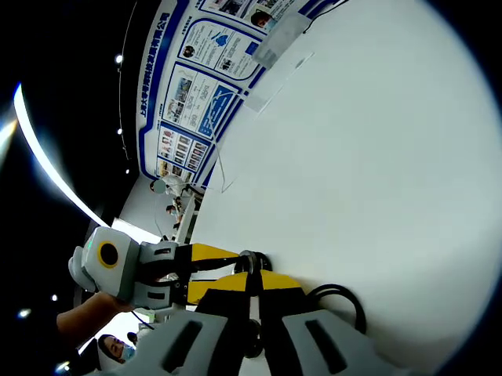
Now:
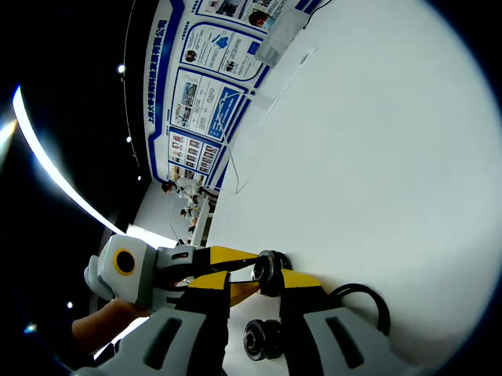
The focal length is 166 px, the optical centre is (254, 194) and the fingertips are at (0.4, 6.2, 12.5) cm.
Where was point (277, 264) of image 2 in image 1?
[257, 264]
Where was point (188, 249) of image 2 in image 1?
[171, 245]
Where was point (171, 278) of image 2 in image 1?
[153, 273]
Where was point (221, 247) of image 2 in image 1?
[203, 245]
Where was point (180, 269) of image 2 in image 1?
[163, 265]
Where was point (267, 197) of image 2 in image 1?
[252, 197]
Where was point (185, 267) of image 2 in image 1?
[168, 263]
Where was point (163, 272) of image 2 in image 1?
[146, 267]
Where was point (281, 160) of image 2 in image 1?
[268, 161]
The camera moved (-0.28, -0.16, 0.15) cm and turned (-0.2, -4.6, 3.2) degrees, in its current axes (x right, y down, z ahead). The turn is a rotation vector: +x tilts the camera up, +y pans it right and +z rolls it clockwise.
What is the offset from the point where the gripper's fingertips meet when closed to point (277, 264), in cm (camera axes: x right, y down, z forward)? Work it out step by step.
Match in image 1: (257, 264)
Lens distortion: small
Corrected for the turn = (257, 264) rotated by (0.2, 4.6, -3.2) degrees = (274, 263)
Shift in x = 274 − 277 = -3 px, too small to triangulate
Depth ≈ 12.7 cm
Right of the camera ≈ 1.9 cm
Down from the camera ≈ 5.8 cm
From the fingertips = (right, down, depth) − fingertips = (1.9, 5.8, 12.7) − (0.4, 6.2, 12.5) = (1.5, -0.4, 0.2) cm
Would closing now pinch that exact spot? yes
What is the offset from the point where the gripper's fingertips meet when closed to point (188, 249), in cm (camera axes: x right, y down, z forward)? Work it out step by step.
Match in image 1: (171, 245)
Lens distortion: too large to triangulate
Depth ≈ 16.9 cm
Right of the camera ≈ -7.4 cm
Down from the camera ≈ 6.2 cm
From the fingertips = (right, down, depth) − fingertips = (-7.4, 6.2, 16.9) − (0.4, 6.2, 12.5) = (-7.8, 0.0, 4.4) cm
Would closing now pinch that exact spot? no
